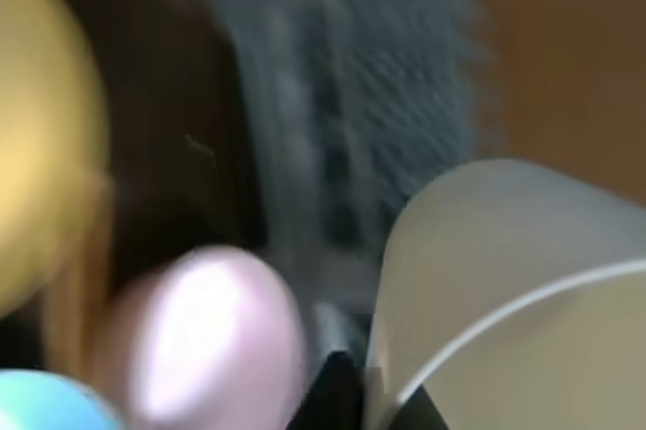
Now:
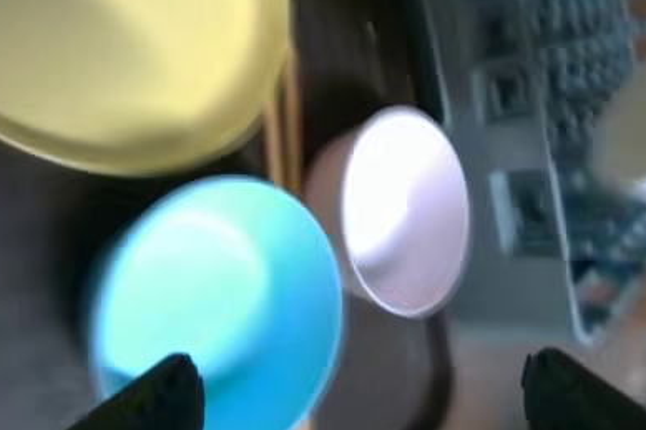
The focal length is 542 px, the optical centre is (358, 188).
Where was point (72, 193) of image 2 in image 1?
out of view
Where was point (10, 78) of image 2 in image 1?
out of view
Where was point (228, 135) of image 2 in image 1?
out of view
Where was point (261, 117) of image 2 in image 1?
[45, 256]
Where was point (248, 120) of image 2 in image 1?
[18, 273]
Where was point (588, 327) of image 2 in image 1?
out of view
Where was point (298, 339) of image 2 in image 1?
out of view
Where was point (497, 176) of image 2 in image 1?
[325, 307]
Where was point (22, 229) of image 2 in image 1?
out of view
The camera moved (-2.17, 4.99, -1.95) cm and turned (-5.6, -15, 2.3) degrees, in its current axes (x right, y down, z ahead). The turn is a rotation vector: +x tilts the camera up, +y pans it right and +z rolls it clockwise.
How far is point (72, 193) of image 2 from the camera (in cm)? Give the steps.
Match in image 1: out of view, so can't triangulate
Estimated depth ~ 22.8 cm
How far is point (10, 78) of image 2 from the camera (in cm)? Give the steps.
Match in image 1: out of view, so can't triangulate
Estimated depth ~ 21.1 cm
